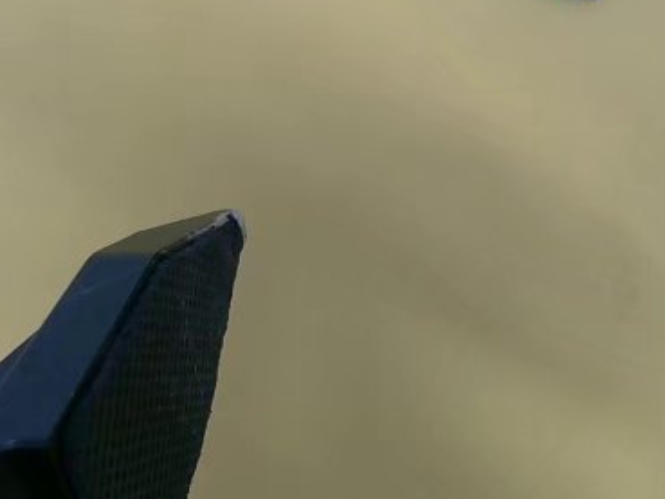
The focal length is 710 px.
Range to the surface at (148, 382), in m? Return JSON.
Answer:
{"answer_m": 0.074}
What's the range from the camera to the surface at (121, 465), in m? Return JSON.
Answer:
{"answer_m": 0.070}
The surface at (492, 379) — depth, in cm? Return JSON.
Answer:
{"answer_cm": 13.4}
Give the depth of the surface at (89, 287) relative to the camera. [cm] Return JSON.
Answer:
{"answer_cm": 7.4}
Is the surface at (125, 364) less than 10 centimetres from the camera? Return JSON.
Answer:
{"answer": true}
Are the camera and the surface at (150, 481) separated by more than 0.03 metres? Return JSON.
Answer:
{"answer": true}
